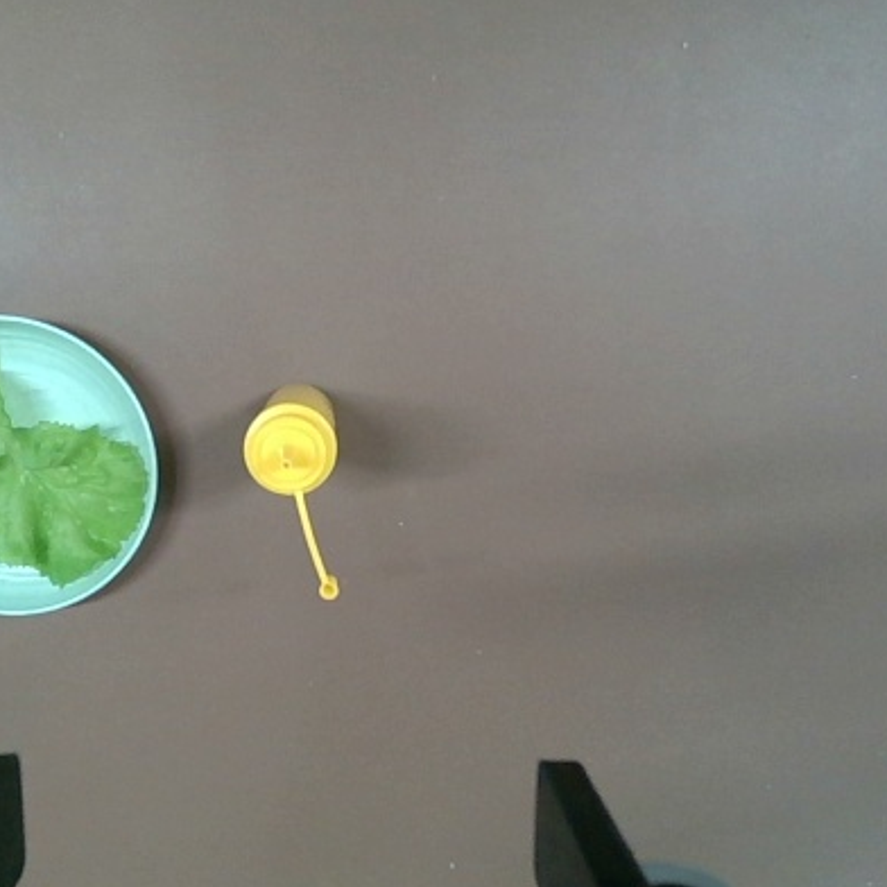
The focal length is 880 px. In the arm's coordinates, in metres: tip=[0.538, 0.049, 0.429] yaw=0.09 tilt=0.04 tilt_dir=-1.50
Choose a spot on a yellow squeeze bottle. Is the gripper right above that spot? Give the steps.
Yellow squeeze bottle: pixel (290, 444)
Going straight down, the gripper lands at: (318, 490)
Error right in the image: about -0.014 m
Error up in the image: about 0.024 m
Image right, in the arm's axes = (cos(yaw), sin(yaw)) = (cos(0.09), sin(0.09)) = (0.996, 0.090)
Image up, in the arm's axes = (-sin(yaw), cos(yaw)) = (-0.090, 0.996)
Move = error right * image right + error up * image up = -0.014 * (0.996, 0.090) + 0.024 * (-0.090, 0.996) = (-0.016, 0.023) m
Goal = tip + move = (0.538, 0.049) + (-0.016, 0.023) = (0.522, 0.072) m
Distance to move = sqrt((-0.016)^2 + 0.023^2) = 0.028 m
Lined up (within 0.02 m)? 0.028 >= 0.02, so no
